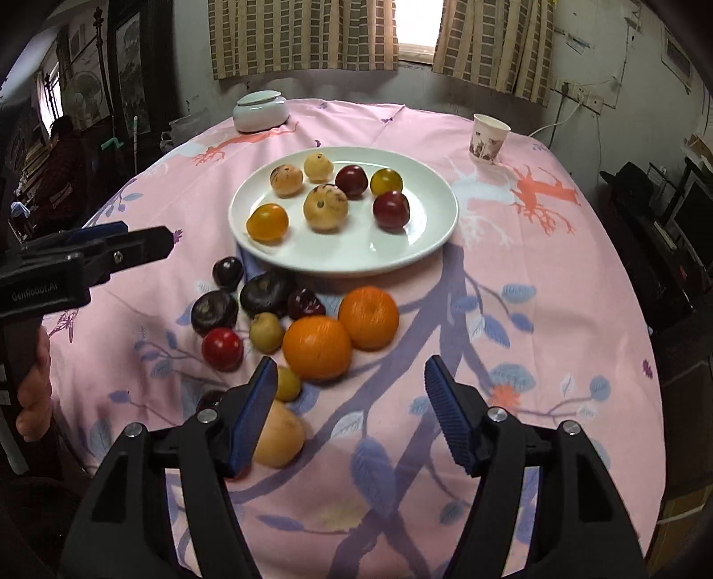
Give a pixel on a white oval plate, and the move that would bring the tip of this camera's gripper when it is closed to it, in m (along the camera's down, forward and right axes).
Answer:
[357, 250], offset (-0.077, 0.137, 0.003)

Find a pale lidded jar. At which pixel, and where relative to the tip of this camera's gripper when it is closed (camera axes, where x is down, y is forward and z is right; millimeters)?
[261,112], offset (-439, 365, -206)

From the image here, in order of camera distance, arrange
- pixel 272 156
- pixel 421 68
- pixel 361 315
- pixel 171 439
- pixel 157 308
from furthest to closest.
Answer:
pixel 421 68, pixel 272 156, pixel 157 308, pixel 361 315, pixel 171 439

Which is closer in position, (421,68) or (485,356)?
(485,356)

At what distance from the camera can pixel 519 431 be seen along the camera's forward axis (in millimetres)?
63

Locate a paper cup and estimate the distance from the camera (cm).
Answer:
[488, 138], 38.4 cm

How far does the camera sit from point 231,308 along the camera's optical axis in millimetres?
208

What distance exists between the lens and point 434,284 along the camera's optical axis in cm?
24.3

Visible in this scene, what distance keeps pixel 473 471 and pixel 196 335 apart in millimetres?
223

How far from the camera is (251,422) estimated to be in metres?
0.080

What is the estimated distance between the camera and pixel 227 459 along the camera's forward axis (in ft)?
0.193

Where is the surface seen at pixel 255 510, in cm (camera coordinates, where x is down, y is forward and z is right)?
(13.6, 12.2, -6.1)

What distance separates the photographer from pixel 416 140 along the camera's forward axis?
1.550ft

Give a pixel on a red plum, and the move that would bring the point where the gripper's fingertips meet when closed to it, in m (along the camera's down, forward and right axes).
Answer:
(223,348), offset (0.005, 0.049, -0.094)

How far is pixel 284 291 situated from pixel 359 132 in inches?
16.93

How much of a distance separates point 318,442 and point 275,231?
198mm

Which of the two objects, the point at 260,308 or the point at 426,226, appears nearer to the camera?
the point at 260,308

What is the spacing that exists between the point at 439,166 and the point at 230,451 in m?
0.457

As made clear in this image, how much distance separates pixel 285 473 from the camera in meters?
0.143

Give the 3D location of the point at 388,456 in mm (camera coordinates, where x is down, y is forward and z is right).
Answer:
(107, 154, 23)

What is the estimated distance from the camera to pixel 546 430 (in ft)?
0.216
